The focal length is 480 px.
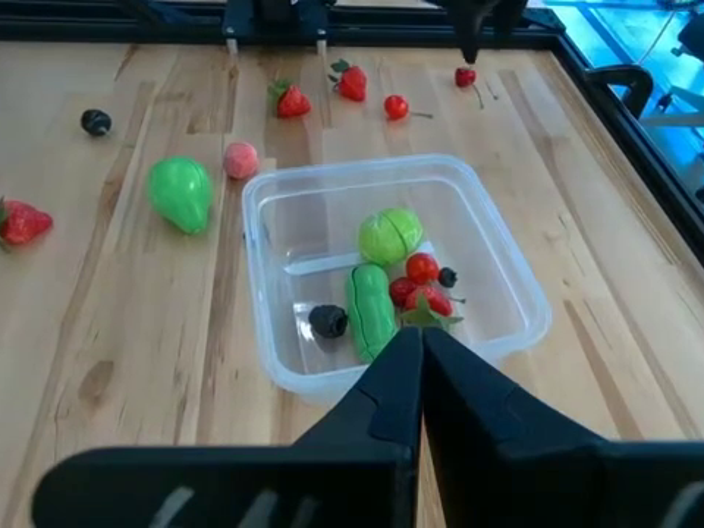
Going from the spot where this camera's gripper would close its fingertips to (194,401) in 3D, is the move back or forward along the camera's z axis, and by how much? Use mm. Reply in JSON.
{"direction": "forward", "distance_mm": 199}

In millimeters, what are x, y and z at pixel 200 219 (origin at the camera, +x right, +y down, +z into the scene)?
(-119, -35, 383)

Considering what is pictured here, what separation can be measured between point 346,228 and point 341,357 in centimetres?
11.2

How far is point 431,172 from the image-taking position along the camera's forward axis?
0.37 metres

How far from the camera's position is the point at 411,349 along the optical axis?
3.55 inches

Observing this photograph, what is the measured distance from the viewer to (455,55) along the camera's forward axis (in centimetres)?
60.9

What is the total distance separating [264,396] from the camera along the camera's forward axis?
311 mm

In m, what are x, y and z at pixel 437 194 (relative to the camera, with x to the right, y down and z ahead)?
(0.070, -0.056, 0.382)

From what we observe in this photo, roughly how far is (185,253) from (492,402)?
34.9 centimetres

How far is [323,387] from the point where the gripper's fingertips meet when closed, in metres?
0.15

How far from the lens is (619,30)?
270.4 cm

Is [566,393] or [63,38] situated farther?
[63,38]

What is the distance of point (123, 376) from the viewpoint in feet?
1.03

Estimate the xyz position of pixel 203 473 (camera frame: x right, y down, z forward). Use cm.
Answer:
(-1.1, 1.5, 3.6)

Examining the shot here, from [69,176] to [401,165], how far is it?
0.960 feet

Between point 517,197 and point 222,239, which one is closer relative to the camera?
point 222,239

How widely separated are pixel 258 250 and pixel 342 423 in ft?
0.82

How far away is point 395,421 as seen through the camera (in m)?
0.06

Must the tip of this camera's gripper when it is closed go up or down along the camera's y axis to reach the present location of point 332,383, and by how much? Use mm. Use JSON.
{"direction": "down", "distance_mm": 44}

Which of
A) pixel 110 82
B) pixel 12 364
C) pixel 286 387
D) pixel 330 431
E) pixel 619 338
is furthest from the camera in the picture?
pixel 110 82

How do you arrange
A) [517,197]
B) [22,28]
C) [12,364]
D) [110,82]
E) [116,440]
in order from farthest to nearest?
[22,28] → [110,82] → [517,197] → [12,364] → [116,440]

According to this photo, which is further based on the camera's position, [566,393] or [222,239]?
[222,239]

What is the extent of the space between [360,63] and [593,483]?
23.80 inches

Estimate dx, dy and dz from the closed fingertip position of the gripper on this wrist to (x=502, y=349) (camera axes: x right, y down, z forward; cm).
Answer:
(7.2, 3.2, 16.9)

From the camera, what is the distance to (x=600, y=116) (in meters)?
0.54

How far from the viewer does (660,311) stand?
1.200 feet

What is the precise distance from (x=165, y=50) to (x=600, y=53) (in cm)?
263.5
